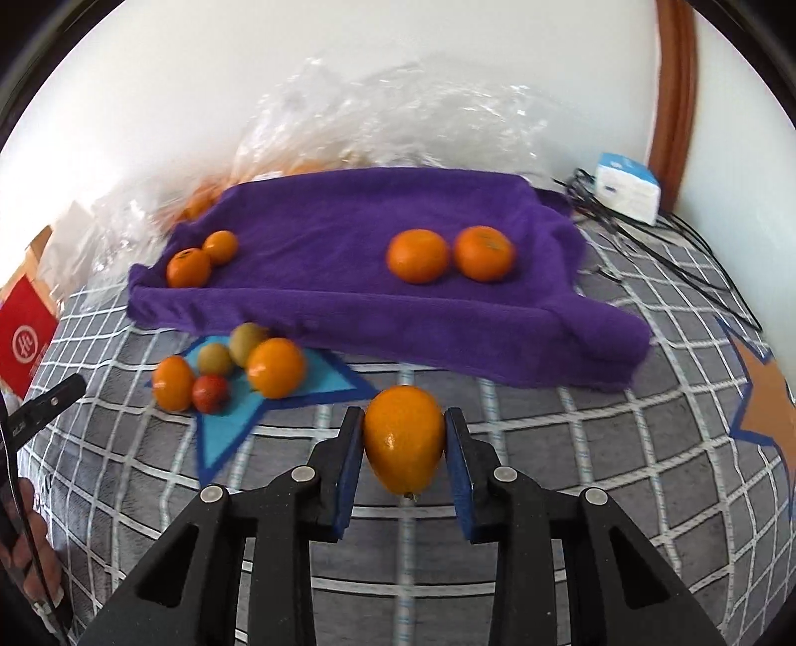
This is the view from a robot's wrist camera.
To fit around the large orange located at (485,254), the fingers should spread 4.1 centimeters.
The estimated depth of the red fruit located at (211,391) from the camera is 14.5 centimeters.
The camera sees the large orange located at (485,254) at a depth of 18.7 centimeters.
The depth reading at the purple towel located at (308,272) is 22.5 centimeters.
